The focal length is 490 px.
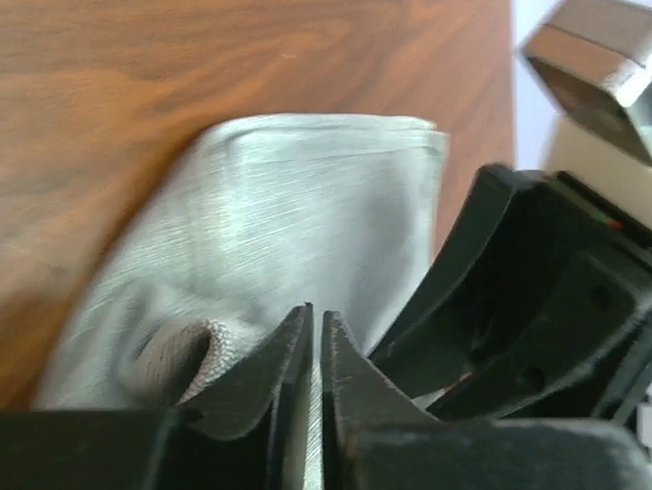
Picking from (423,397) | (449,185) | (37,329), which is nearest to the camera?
(37,329)

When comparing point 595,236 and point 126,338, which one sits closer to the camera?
point 126,338

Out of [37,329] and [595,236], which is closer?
[37,329]

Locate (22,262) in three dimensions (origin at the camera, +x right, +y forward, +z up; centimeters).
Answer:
(-5.9, 9.7, -0.3)

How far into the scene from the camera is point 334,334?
120mm

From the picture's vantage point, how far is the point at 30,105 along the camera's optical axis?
0.096 meters

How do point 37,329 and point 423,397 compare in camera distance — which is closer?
point 37,329

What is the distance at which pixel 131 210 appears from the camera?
0.117 m

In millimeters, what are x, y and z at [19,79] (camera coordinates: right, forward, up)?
(-58, 93, 31)

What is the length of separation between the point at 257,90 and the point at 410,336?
10.0 cm

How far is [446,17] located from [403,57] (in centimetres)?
8.9

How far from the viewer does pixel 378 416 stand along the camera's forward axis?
7.4cm

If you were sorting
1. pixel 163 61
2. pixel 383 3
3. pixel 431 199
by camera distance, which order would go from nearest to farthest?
pixel 163 61, pixel 383 3, pixel 431 199

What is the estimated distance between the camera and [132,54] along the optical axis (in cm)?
11.4

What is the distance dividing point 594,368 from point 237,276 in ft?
0.353

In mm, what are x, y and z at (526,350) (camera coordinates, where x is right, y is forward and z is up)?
(60, 145, -32)

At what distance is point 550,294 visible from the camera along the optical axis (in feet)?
0.516

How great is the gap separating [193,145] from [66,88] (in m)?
0.036

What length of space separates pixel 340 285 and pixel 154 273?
9.9 centimetres

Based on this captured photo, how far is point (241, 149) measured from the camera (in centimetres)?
14.7

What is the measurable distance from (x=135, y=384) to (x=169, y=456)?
9.2 cm

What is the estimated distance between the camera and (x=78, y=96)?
0.104 metres

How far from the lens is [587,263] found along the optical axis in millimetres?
134
